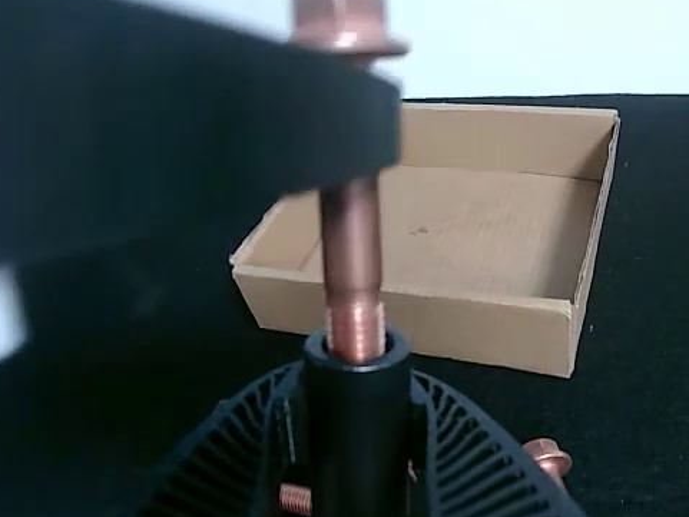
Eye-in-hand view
[request] So how far away from us is the box @ (451, 248) in this picture, in centimetres? Tell me briefly.
[reply] Measured from the camera, the box @ (451, 248) is 34.9 cm away.
[request] Is the black sleeve @ (355, 426) more in the foreground than point (410, 237)? Yes or no?
[reply] yes
[request] Could you tell me how far apart point (410, 237) and the box @ (451, 248) really are, in centimetres? Tell me briefly.
[reply] Point (410, 237) and the box @ (451, 248) are 2.7 cm apart.
[request] Compute the depth of point (208, 456) in camera coordinates. Report lengths in centimetres. Tell me briefly.
[reply] The range from the camera to point (208, 456) is 10.2 cm.
[request] How distant is point (454, 112) from the black sleeve @ (355, 426), in centimetres? Answer in a sentence.
[reply] The distance of the black sleeve @ (355, 426) from point (454, 112) is about 28.5 cm.
[request] Tell me the distance from the viewpoint to point (420, 15). Report lengths in centimetres. Tell me briefly.
[reply] The camera is separated from point (420, 15) by 43.2 cm.
[request] In this picture, how far from the camera is point (454, 112), in centimetres? Tell me briefly.
[reply] By my estimate, point (454, 112) is 37.0 cm from the camera.
[request] Which is closer to where the photo was taken from, point (371, 251) or point (593, 437)? Answer in a sentence.
[reply] Comparing how far point (371, 251) and point (593, 437) are from the camera, the nearer is point (371, 251).
